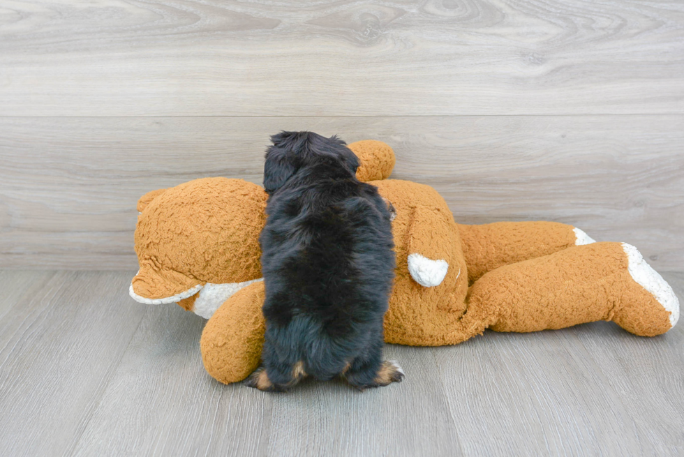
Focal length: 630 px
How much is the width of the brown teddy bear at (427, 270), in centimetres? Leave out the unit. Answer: 23
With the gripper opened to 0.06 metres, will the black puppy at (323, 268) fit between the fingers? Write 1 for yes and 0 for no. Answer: 0
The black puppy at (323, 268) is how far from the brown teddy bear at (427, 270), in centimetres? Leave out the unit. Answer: 14
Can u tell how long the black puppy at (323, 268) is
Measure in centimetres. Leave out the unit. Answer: 26
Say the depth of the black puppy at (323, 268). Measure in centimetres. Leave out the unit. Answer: 64
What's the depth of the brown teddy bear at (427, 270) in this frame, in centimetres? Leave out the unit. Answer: 71
